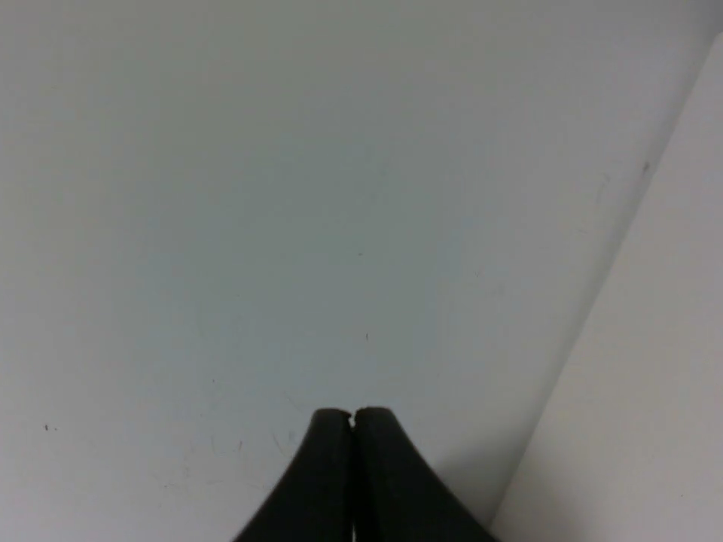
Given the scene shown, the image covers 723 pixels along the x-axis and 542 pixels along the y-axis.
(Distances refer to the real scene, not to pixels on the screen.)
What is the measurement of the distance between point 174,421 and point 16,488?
0.15m

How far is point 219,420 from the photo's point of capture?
592 mm

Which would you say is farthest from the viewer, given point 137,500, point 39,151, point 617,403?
point 137,500

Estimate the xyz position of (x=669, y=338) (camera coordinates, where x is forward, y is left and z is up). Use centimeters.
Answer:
(47.4, -20.8, -4.6)

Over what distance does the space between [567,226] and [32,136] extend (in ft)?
1.45

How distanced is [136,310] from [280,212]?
5.81 inches

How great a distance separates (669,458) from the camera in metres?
0.42

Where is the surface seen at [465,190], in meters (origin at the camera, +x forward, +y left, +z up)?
(0.572, -0.086, 0.066)

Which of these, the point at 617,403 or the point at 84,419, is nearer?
the point at 617,403

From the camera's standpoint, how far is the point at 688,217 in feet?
1.67

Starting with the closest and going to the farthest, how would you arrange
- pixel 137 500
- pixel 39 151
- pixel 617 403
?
pixel 617 403 < pixel 39 151 < pixel 137 500

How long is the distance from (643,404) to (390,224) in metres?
0.23

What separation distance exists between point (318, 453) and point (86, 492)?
575 mm

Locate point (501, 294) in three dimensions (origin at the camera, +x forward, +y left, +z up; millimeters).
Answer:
(587, -119, -20)

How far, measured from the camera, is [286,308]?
0.58 meters

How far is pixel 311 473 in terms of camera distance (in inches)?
3.58

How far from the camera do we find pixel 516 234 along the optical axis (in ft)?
1.90

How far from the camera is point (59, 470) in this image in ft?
1.93

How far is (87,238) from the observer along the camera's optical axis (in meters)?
0.56

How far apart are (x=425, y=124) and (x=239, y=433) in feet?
1.02

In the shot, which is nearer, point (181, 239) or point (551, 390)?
point (181, 239)

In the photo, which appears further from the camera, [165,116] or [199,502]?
[199,502]

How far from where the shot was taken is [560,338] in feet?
1.96
